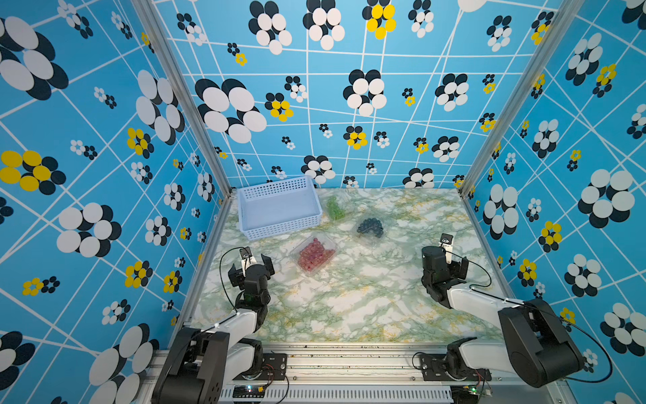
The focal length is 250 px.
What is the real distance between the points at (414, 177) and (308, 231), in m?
0.587
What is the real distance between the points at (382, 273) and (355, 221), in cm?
26.7
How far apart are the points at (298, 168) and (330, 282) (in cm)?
55.6
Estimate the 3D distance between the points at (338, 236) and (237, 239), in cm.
43.3
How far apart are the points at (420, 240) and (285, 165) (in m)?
0.696
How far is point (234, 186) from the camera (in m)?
1.261
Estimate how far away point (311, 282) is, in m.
0.932
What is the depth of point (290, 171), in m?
1.192
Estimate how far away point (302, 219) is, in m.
1.026
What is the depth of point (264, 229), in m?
1.001
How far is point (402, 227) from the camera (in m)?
1.088
